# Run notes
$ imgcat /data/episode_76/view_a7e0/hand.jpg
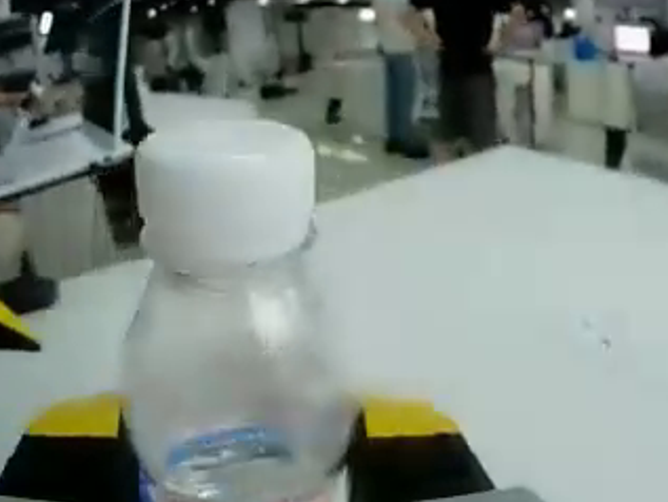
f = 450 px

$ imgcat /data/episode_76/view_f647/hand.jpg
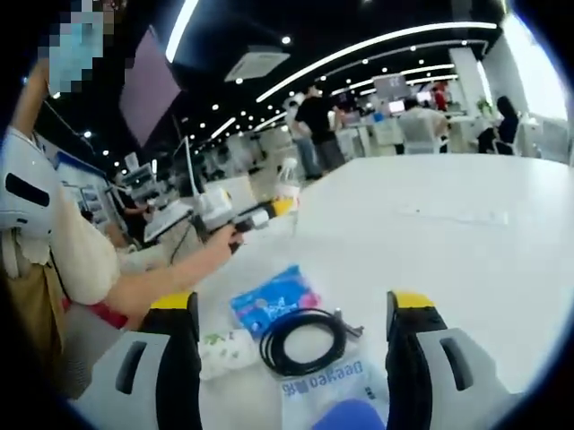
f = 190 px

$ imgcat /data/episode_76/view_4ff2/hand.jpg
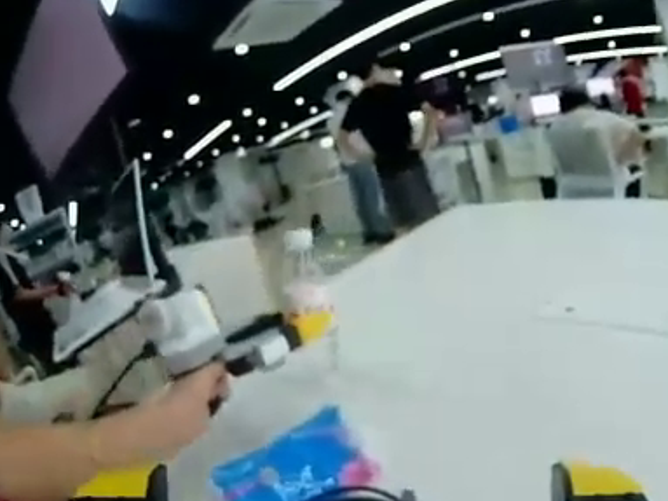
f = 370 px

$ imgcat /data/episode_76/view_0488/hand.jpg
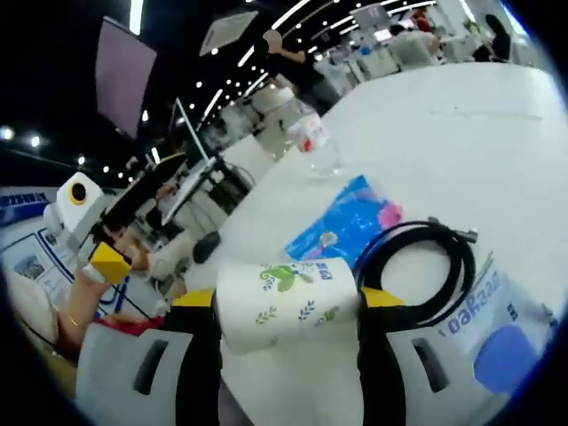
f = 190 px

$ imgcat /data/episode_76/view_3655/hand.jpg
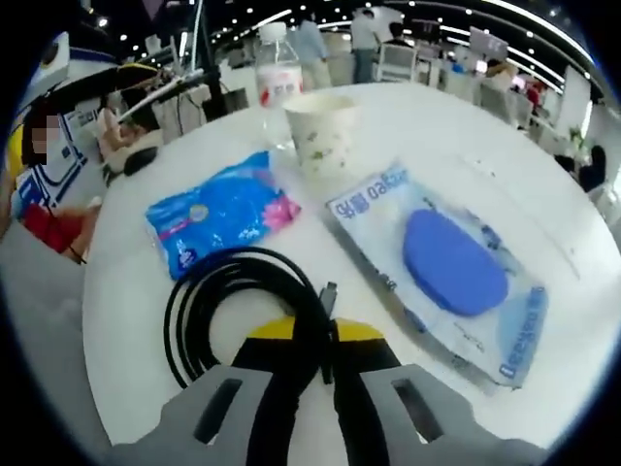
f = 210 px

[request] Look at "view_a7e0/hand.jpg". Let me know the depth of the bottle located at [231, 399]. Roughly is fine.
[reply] The bottle located at [231, 399] sits about 8 cm away.
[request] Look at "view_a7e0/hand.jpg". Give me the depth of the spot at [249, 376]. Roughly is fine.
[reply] It's 8 cm away.
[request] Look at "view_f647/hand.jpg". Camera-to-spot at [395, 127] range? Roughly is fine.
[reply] It's 374 cm away.
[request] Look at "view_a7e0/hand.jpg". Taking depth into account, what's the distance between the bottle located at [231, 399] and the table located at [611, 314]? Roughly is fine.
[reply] Just about 47 cm.
